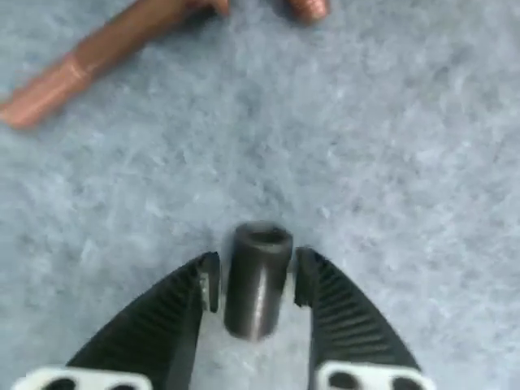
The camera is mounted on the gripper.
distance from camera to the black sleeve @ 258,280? Approximately 10.7 cm.
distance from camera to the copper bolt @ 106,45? Approximately 8.8 cm.
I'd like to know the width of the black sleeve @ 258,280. 1.7 cm
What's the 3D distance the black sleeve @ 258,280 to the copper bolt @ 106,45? Roughly 7.3 cm in a straight line.
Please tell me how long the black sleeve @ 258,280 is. Best guess, 3.7 cm.
